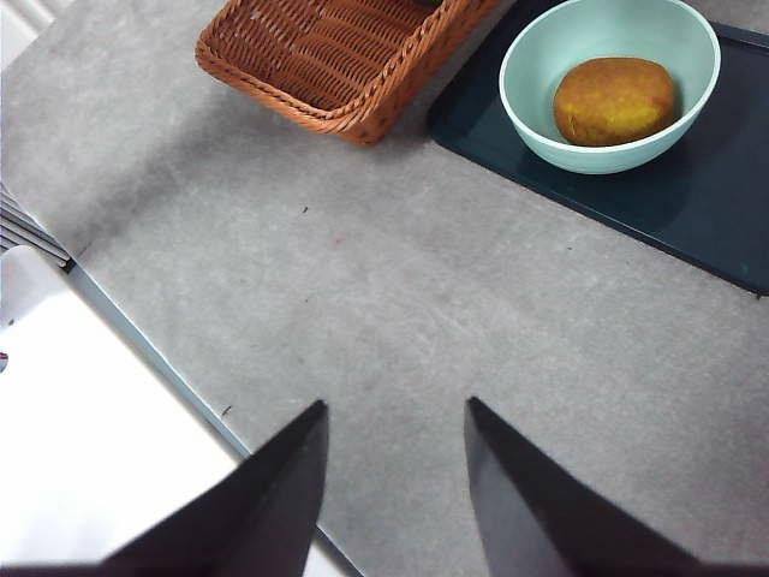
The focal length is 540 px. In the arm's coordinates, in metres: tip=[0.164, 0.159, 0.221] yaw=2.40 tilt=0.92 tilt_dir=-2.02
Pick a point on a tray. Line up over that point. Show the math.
Tray: pixel (695, 203)
Going straight down, the gripper lands at: (521, 511)
Offset right in the picture: about 0.120 m
Offset up in the picture: about 0.167 m
Picture right, in the arm's axes = (cos(yaw), sin(yaw)) = (cos(2.40), sin(2.40)) = (-0.737, 0.675)
Picture up, in the arm's axes = (-sin(yaw), cos(yaw)) = (-0.675, -0.737)
Move = offset right * picture right + offset up * picture up = 0.120 * (-0.737, 0.675) + 0.167 * (-0.675, -0.737) = (-0.201, -0.042) m
Goal = tip + move = (0.164, 0.159) + (-0.201, -0.042) = (-0.037, 0.117) m
Length of the move = sqrt((-0.201)^2 + (-0.042)^2) = 0.205 m
Lined up before moving (within 0.02 m)? 0.205 >= 0.02, so no
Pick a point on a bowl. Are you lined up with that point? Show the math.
Bowl: pixel (666, 33)
Going straight down, the gripper lands at: (521, 511)
Offset right in the picture: about 0.120 m
Offset up in the picture: about 0.262 m
Picture right, in the arm's axes = (cos(yaw), sin(yaw)) = (cos(2.40), sin(2.40)) = (-0.737, 0.675)
Picture up, in the arm's axes = (-sin(yaw), cos(yaw)) = (-0.675, -0.737)
Move = offset right * picture right + offset up * picture up = 0.120 * (-0.737, 0.675) + 0.262 * (-0.675, -0.737) = (-0.265, -0.112) m
Goal = tip + move = (0.164, 0.159) + (-0.265, -0.112) = (-0.101, 0.047) m
Length of the move = sqrt((-0.265)^2 + (-0.112)^2) = 0.288 m
Lined up (within 0.02 m)? 0.288 >= 0.02, so no
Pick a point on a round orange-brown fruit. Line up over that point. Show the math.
Round orange-brown fruit: pixel (613, 101)
Going straight down, the gripper lands at: (521, 511)
Offset right in the picture: about 0.082 m
Offset up in the picture: about 0.218 m
Picture right, in the arm's axes = (cos(yaw), sin(yaw)) = (cos(2.40), sin(2.40)) = (-0.737, 0.675)
Picture up, in the arm's axes = (-sin(yaw), cos(yaw)) = (-0.675, -0.737)
Move = offset right * picture right + offset up * picture up = 0.082 * (-0.737, 0.675) + 0.218 * (-0.675, -0.737) = (-0.208, -0.105) m
Goal = tip + move = (0.164, 0.159) + (-0.208, -0.105) = (-0.044, 0.054) m
Length of the move = sqrt((-0.208)^2 + (-0.105)^2) = 0.233 m
Lined up before moving (within 0.02 m)? 0.233 >= 0.02, so no
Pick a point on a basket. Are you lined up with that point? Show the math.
Basket: pixel (338, 65)
Going straight down, the gripper lands at: (521, 511)
Offset right in the picture: about -0.112 m
Offset up in the picture: about 0.345 m
Picture right, in the arm's axes = (cos(yaw), sin(yaw)) = (cos(2.40), sin(2.40)) = (-0.737, 0.675)
Picture up, in the arm's axes = (-sin(yaw), cos(yaw)) = (-0.675, -0.737)
Move = offset right * picture right + offset up * picture up = -0.112 * (-0.737, 0.675) + 0.345 * (-0.675, -0.737) = (-0.150, -0.330) m
Goal = tip + move = (0.164, 0.159) + (-0.150, -0.330) = (0.014, -0.171) m
Length of the move = sqrt((-0.150)^2 + (-0.330)^2) = 0.362 m
Lined up (within 0.02 m)? 0.362 >= 0.02, so no
